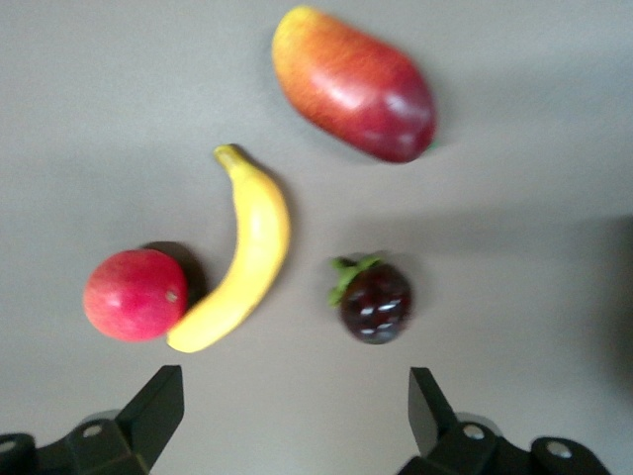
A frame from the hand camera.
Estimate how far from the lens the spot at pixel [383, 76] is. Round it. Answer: 0.22 metres.
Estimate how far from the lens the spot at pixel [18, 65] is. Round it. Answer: 0.31 metres.
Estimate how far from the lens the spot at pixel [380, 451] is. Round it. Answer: 0.38 metres.
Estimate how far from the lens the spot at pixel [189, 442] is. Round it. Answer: 0.42 metres.
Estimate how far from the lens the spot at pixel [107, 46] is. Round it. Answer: 0.29 metres.
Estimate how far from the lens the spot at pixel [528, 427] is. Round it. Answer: 0.34 metres.
